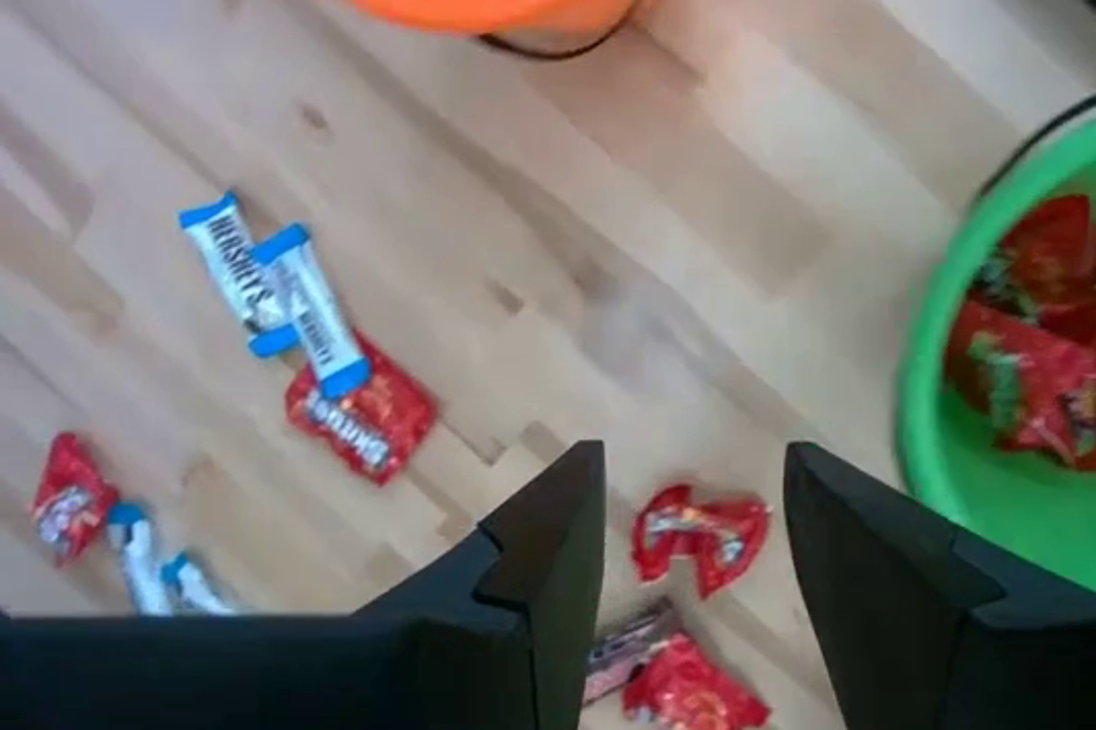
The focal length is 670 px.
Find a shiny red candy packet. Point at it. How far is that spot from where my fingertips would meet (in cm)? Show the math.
Where the fingertips would meet: at (713, 479), depth ≈ 10.9 cm
Shiny red candy packet: at (72, 496), depth ≈ 42.9 cm
Forward = object depth - fingertip depth = 42.9 - 10.9 = 32.0 cm
Right of the fingertips ≈ -38.3 cm
Down from the fingertips ≈ 6.7 cm
Straight-line distance = sqrt(forward^2 + right^2 + down^2) = sqrt(32.0^2 + (-38.3)^2 + 6.7^2) = 50.4 cm
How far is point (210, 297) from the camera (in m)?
0.397
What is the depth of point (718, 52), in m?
0.316
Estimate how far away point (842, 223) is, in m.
0.321
